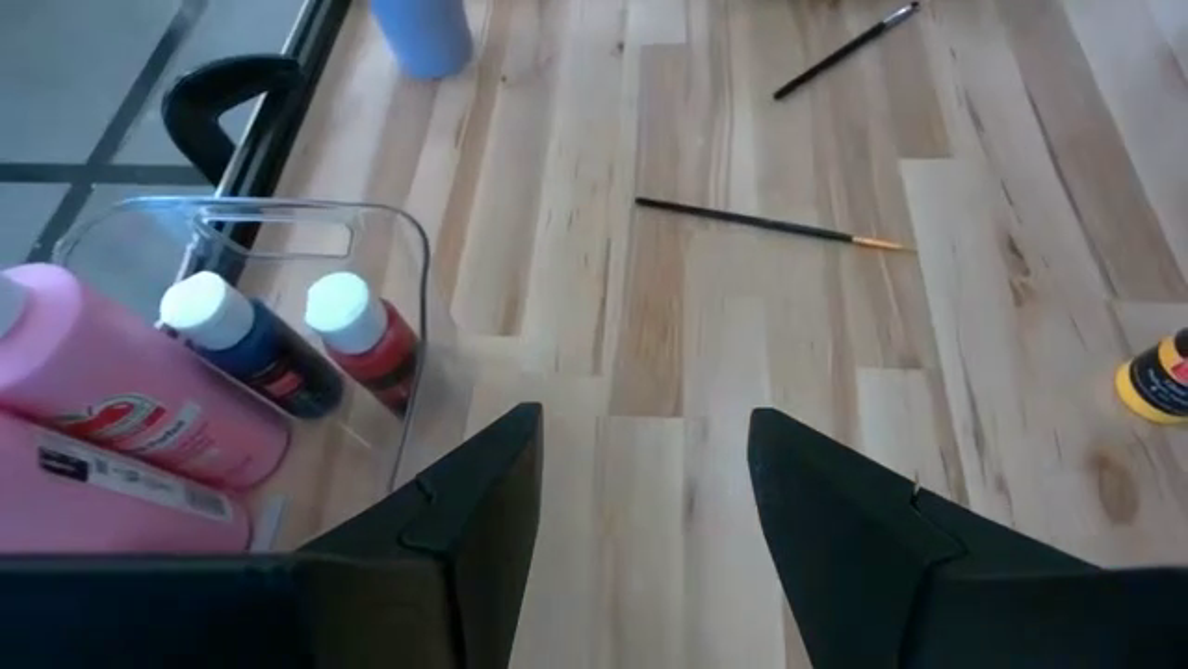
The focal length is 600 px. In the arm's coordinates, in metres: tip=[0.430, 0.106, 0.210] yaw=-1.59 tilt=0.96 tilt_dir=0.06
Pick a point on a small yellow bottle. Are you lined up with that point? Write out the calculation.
Small yellow bottle: pixel (1153, 374)
Going straight down, the gripper lands at: (675, 627)
Gap right in the image ≈ 0.225 m
Gap up in the image ≈ 0.095 m
Image right, in the arm's axes = (cos(yaw), sin(yaw)) = (cos(-1.59), sin(-1.59)) = (-0.019, -1.000)
Image up, in the arm's axes = (-sin(yaw), cos(yaw)) = (1.000, -0.019)
Move = gap right × image right + gap up × image up = 0.225 × (-0.019, -1.000) + 0.095 × (1.000, -0.019) = (0.091, -0.227) m
Goal = tip + move = (0.430, 0.106) + (0.091, -0.227) = (0.521, -0.121) m
Distance to move = √(0.091² + (-0.227)²) = 0.245 m
Lined up (within 0.02 m)? 0.245 ≥ 0.02, so no
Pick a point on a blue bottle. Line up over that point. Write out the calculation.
Blue bottle: pixel (236, 333)
Going straight down, the gripper lands at: (675, 627)
Gap right in the image ≈ -0.174 m
Gap up in the image ≈ 0.100 m
Image right, in the arm's axes = (cos(yaw), sin(yaw)) = (cos(-1.59), sin(-1.59)) = (-0.019, -1.000)
Image up, in the arm's axes = (-sin(yaw), cos(yaw)) = (1.000, -0.019)
Move = gap right × image right + gap up × image up = -0.174 × (-0.019, -1.000) + 0.100 × (1.000, -0.019) = (0.103, 0.172) m
Goal = tip + move = (0.430, 0.106) + (0.103, 0.172) = (0.533, 0.278) m
Distance to move = √(0.103² + 0.172²) = 0.200 m
Already lined up (within 0.02 m)? 0.200 ≥ 0.02, so no
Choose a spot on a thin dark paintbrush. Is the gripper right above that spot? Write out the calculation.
Thin dark paintbrush: pixel (830, 58)
Going straight down, the gripper lands at: (675, 627)
Gap right in the image ≈ 0.134 m
Gap up in the image ≈ 0.348 m
Image right, in the arm's axes = (cos(yaw), sin(yaw)) = (cos(-1.59), sin(-1.59)) = (-0.019, -1.000)
Image up, in the arm's axes = (-sin(yaw), cos(yaw)) = (1.000, -0.019)
Move = gap right × image right + gap up × image up = 0.134 × (-0.019, -1.000) + 0.348 × (1.000, -0.019) = (0.345, -0.141) m
Goal = tip + move = (0.430, 0.106) + (0.345, -0.141) = (0.775, -0.035) m
Distance to move = √(0.345² + (-0.141)²) = 0.373 m
Lined up (within 0.02 m)? 0.373 ≥ 0.02, so no
